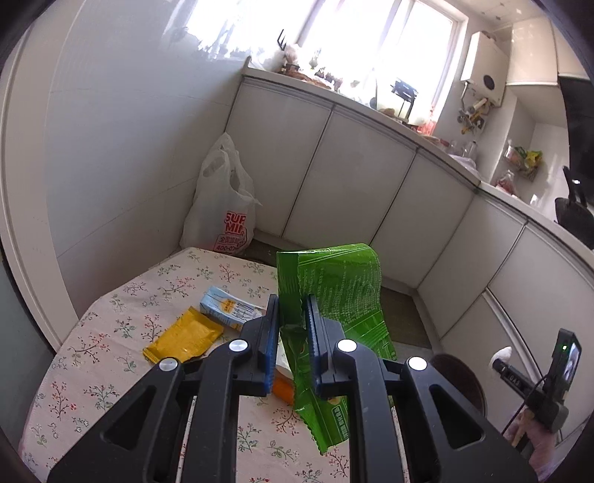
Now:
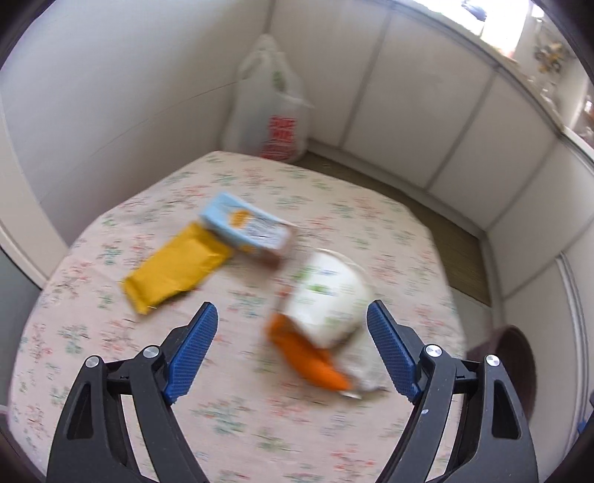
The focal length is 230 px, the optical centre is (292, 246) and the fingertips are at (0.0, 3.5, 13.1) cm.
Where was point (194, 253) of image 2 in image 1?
[199, 330]
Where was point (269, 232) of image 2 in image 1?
[249, 314]
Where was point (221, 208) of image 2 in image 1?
[214, 298]
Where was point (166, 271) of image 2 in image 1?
[181, 343]
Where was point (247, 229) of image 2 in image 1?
[234, 313]
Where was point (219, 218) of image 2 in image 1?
[215, 305]
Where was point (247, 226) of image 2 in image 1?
[234, 311]
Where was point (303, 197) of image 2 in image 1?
[267, 288]
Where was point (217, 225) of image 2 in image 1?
[213, 310]
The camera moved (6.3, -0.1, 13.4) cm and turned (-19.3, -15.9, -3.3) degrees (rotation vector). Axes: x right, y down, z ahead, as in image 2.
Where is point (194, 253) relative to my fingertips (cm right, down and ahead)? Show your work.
Match in image 1: (199, 330)
Lens distortion: too large to triangulate
Estimated depth: about 26.0 cm
Right of the camera: about -11.9 cm
Down from the camera: about 0.8 cm
Offset = (right, down, depth) - fingertips = (-11.9, 0.8, 26.0) - (0.0, 3.5, 13.1) = (-11.9, -2.7, 12.9) cm
Would closing now pinch that exact spot? no
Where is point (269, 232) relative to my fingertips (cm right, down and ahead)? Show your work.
Match in image 1: (249, 314)
Lens distortion: small
Corrected for the turn = (249, 314) rotated by (19.3, 15.9, 3.3) degrees = (313, 233)
Shift in x = 313 - 269 = 44 px
Pixels from centre = 313 - 292 = 21 px
Depth = (focal length * move right - pixels from centre * move ahead) / shift = (230 * 6.3 - 21 * 13.4) / 44 = (1449 - 281.4) / 44 = 1167.6 / 44 = 26.5 cm
Right of the camera = (x - centre x) * depth / focal length = (269 - 292) * 26.5 / 230 = -2.6 cm
Down from the camera = (y - centre y) * depth / focal length = (232 - 246) * 26.5 / 230 = -1.6 cm
Offset = (right, down, depth) - fingertips = (-2.6, -1.6, 26.5) - (0.0, 3.5, 13.1) = (-2.6, -5.1, 13.4) cm
Would closing now pinch that exact spot? no
